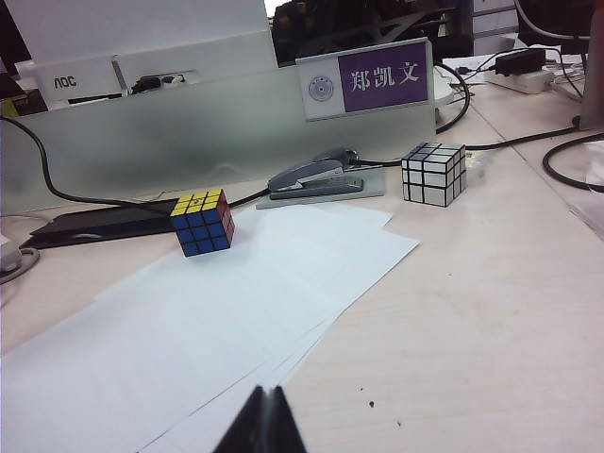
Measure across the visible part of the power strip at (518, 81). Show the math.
Real size: about 12.8 cm
Endpoints: (490, 82), (551, 81)
Size in pixels = sqrt((551 - 490)^2 + (82 - 81)^2) = 61 px
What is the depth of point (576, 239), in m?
0.413
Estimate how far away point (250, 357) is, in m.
0.359
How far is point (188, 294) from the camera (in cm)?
45.5
